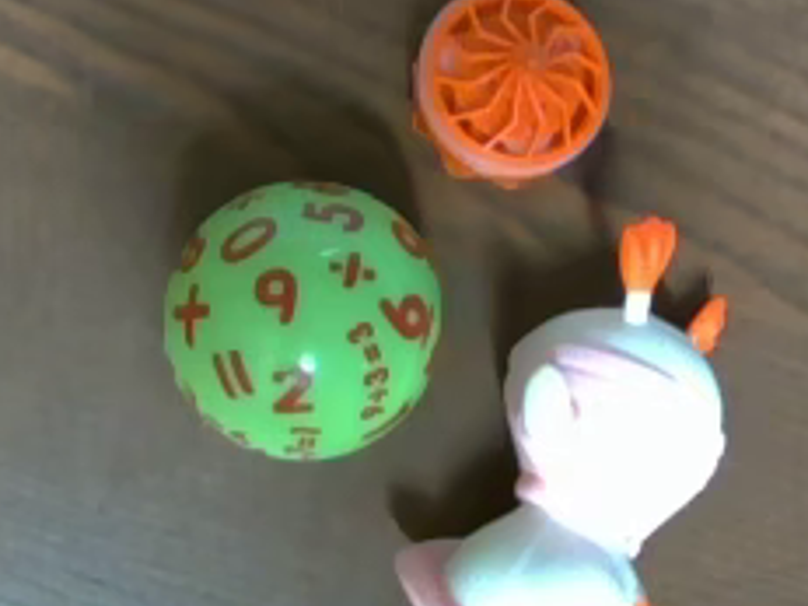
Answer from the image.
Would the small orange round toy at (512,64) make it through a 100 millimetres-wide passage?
yes

